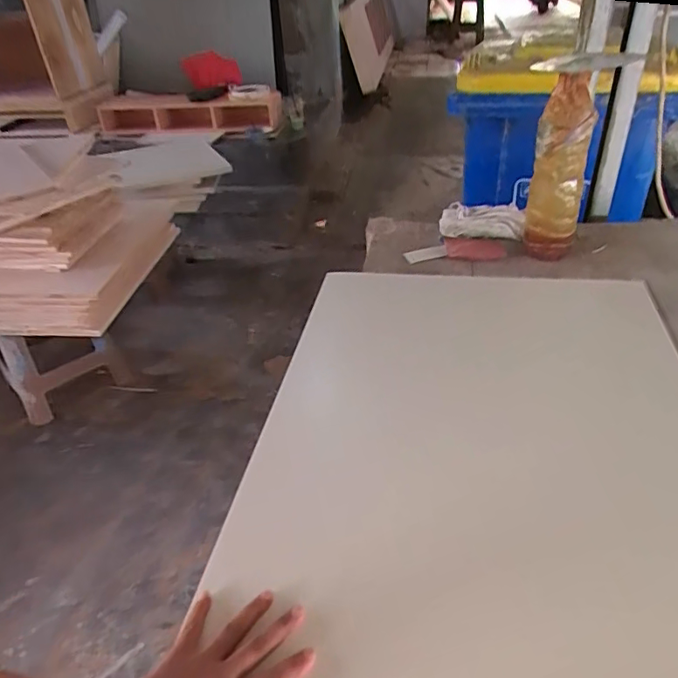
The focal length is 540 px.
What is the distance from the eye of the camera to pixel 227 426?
1.895 m

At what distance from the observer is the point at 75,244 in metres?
1.733

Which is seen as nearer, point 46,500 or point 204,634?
point 204,634

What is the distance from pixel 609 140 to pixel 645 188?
49.3cm

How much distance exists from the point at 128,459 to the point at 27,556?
387 millimetres

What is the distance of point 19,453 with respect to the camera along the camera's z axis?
1.832m

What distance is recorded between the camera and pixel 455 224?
1.100 meters

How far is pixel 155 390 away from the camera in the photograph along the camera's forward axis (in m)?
2.029

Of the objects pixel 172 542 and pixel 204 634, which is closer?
pixel 204 634

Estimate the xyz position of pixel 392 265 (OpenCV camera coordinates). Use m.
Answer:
(0.107, -0.147, 1.078)

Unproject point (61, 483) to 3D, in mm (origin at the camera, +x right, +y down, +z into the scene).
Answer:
(-877, 457, 1714)

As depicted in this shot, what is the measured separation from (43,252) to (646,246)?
1536 mm

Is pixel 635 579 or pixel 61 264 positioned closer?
pixel 635 579

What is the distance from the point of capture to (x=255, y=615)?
48.4cm

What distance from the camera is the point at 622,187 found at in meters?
1.390

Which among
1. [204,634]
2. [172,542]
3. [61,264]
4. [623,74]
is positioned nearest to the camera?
[204,634]

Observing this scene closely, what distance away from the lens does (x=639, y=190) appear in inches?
57.09

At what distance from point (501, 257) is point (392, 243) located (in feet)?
0.701

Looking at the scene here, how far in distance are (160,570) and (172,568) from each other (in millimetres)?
34

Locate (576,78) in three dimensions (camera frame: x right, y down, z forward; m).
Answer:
(0.359, -0.395, 0.821)

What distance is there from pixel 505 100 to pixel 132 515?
5.042 feet

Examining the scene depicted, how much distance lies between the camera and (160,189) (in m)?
2.246

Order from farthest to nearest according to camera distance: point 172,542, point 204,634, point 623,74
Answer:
point 172,542 > point 623,74 > point 204,634
